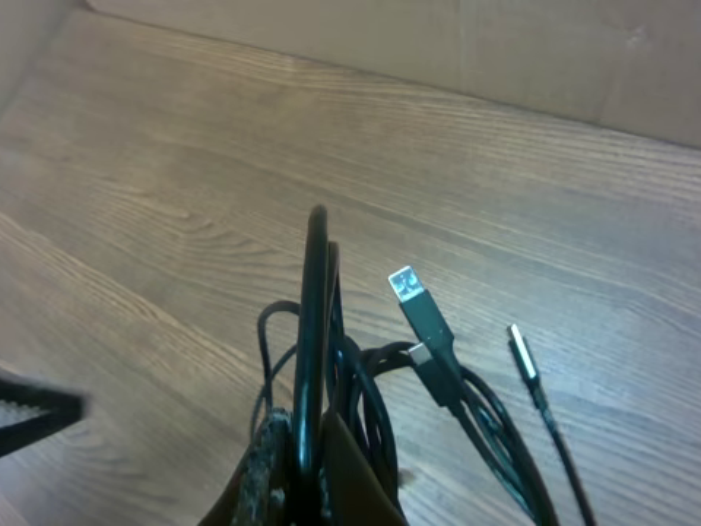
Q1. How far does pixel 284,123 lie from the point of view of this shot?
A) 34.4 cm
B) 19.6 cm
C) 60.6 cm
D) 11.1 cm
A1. C

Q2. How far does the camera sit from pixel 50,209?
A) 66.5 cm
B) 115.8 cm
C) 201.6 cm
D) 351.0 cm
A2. A

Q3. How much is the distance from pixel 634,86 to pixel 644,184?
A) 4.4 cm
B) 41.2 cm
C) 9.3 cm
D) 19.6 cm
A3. C

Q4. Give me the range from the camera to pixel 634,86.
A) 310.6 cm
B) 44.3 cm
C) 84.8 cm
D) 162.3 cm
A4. B

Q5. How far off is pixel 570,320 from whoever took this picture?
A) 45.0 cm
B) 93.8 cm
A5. A

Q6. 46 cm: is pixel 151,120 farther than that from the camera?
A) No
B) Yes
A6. B

